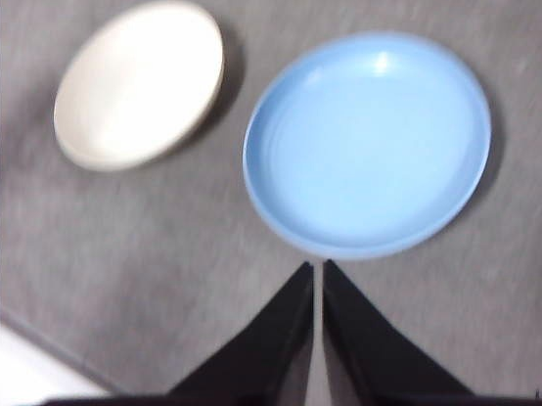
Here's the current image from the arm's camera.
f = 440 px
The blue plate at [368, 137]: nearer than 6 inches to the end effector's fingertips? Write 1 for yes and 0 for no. 0
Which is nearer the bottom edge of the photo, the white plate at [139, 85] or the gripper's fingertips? the gripper's fingertips
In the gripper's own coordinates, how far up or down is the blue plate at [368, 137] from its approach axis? 1.5 inches down
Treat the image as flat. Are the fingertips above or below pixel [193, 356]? above
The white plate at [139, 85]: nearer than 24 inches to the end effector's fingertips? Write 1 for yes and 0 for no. 1
